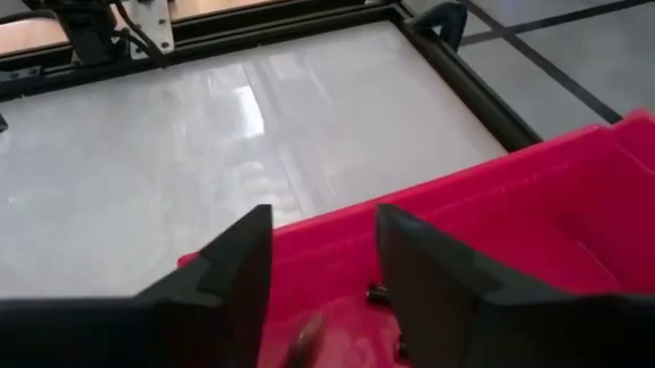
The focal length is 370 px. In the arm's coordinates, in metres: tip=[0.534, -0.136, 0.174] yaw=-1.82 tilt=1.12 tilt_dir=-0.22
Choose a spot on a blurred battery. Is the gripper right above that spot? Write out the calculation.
Blurred battery: pixel (308, 328)
Where the gripper would land: below the picture
Offset right in the picture ≈ -0.008 m
Offset up in the picture ≈ 0.025 m
Picture right, in the arm's axes = (cos(yaw), sin(yaw)) = (cos(-1.82), sin(-1.82)) = (-0.247, -0.969)
Picture up, in the arm's axes = (-sin(yaw), cos(yaw)) = (0.969, -0.247)
Move = offset right × picture right + offset up × picture up = -0.008 × (-0.247, -0.969) + 0.025 × (0.969, -0.247) = (0.026, 0.002) m
Target = tip + move = (0.534, -0.136) + (0.026, 0.002) = (0.560, -0.134) m
Distance to move = √(0.026² + 0.002²) = 0.026 m
Lined up (within 0.02 m)? 0.026 ≥ 0.02, so no
